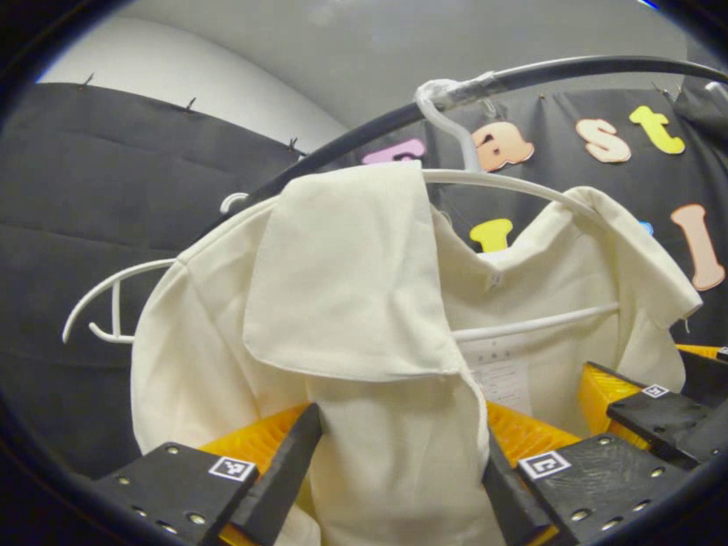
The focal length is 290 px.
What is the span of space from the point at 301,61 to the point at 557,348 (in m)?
2.384

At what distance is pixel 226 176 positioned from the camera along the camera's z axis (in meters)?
0.982

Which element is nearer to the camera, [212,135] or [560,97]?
[560,97]

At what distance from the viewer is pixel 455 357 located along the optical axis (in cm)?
8.5

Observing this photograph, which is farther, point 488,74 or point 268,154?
point 268,154

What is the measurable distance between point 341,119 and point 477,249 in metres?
2.198

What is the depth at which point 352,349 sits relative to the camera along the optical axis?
0.088 meters

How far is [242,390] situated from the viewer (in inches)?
4.55

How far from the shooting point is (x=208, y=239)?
11.7cm

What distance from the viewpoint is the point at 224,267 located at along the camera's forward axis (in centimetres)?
11.5

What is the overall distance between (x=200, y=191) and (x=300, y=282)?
3.384 ft

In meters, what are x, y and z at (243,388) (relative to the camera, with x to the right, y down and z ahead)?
(-0.059, 0.063, 0.116)

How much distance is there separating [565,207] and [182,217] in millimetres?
1013

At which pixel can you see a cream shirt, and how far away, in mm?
(351, 294), 95 mm

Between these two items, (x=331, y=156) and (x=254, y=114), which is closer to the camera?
(x=331, y=156)

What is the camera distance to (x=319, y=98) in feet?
6.458

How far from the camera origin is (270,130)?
1.485 meters

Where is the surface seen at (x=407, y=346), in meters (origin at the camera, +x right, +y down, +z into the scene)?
(0.014, 0.027, 0.086)
